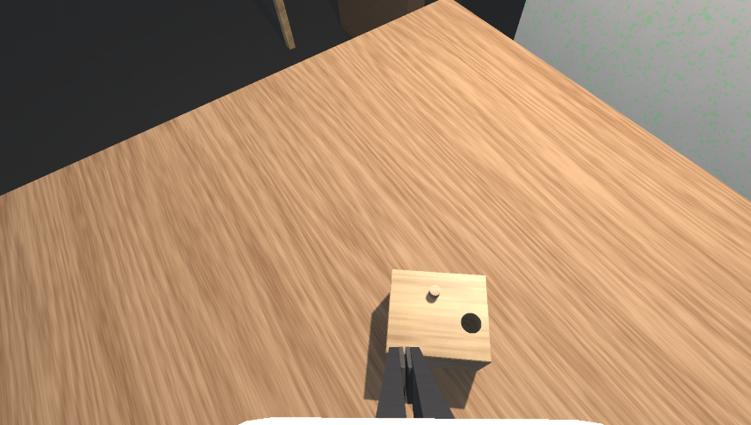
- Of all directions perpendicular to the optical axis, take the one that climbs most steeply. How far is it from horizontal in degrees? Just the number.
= 30
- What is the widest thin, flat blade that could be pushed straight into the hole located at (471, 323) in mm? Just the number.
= 13
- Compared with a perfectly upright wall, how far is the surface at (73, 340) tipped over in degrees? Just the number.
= 90
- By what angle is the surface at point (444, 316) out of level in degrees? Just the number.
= 0
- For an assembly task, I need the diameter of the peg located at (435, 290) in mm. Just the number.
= 7
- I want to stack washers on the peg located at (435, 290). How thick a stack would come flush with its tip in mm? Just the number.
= 7
